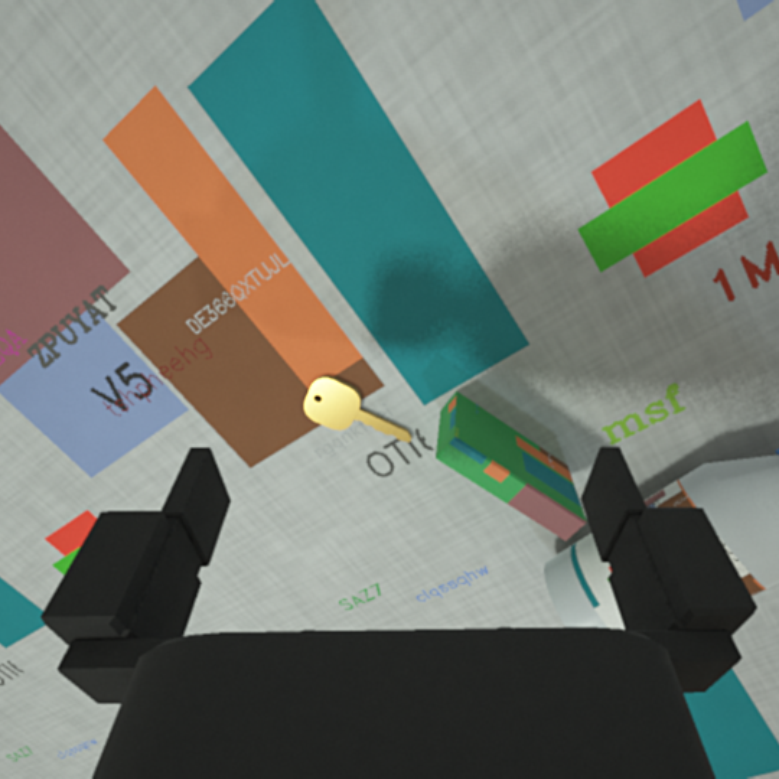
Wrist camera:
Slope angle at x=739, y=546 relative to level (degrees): 29
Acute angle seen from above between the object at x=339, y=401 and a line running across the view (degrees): 24
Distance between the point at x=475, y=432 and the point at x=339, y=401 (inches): 2.5
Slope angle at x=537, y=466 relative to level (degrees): 90
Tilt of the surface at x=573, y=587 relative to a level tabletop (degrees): 66
